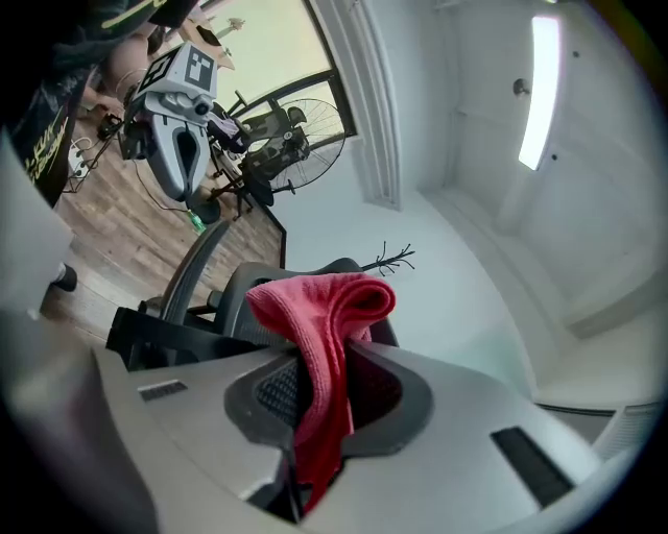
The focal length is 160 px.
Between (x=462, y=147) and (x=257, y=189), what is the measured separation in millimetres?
2984

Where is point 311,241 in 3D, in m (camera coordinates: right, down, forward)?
(-0.369, -0.341, 2.495)

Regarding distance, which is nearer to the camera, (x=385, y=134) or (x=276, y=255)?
(x=385, y=134)

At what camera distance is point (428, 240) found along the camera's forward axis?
1816mm

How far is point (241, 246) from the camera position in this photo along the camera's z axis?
66.09 inches

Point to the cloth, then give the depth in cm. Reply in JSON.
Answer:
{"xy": [324, 335], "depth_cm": 8.3}

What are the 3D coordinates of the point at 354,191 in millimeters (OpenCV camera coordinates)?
(343, -1229, 2556)

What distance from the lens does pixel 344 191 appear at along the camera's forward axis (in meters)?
2.536

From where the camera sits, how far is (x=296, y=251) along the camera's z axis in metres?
2.487

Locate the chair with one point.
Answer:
(244, 282)

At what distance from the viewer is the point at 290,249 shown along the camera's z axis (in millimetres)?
2561

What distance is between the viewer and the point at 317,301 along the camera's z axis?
0.321 ft

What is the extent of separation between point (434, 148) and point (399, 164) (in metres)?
0.917

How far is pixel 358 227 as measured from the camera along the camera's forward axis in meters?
2.312

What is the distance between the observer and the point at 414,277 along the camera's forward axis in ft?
5.310

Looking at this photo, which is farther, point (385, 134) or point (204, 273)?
point (385, 134)

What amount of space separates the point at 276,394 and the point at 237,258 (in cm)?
183.1

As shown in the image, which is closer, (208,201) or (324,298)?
(324,298)

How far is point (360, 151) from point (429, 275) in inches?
78.04
